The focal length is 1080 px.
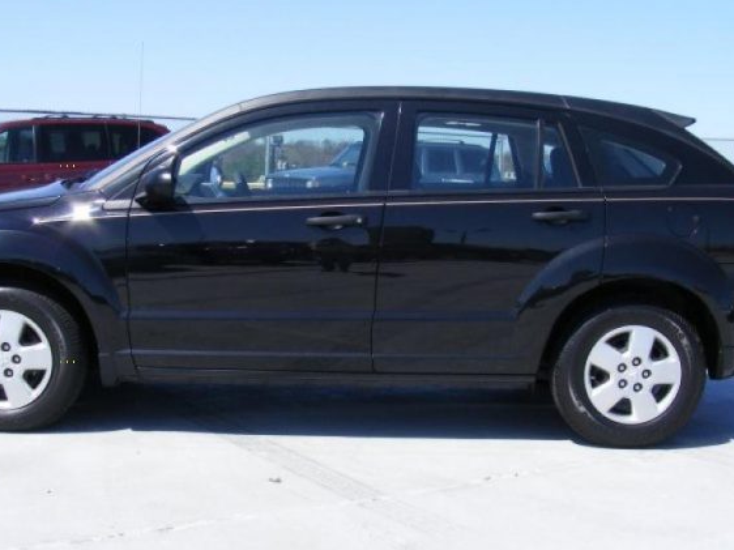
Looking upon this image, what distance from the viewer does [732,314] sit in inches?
213

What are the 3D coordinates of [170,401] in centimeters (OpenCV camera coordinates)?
(-112, 72, 610)

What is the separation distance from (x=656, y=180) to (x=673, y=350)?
33.7 inches

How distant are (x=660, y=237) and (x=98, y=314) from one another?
2.78 metres

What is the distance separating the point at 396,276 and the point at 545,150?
1.00 metres

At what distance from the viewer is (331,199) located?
5310mm

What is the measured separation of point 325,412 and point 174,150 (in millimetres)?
1678

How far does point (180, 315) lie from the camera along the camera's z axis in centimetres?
524

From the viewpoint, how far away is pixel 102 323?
525cm

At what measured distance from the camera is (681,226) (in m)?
5.40

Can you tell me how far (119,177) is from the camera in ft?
17.6

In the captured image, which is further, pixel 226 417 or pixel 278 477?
pixel 226 417

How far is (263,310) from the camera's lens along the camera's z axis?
525 centimetres

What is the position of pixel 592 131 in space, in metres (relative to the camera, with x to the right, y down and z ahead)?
(1.14, -0.73, 5.53)

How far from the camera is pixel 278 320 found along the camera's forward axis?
17.2 feet

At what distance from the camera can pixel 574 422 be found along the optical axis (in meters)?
5.41

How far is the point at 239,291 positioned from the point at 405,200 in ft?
3.04

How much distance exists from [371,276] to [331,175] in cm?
56

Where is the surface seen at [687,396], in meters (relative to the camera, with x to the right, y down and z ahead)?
(1.58, 0.60, 5.38)
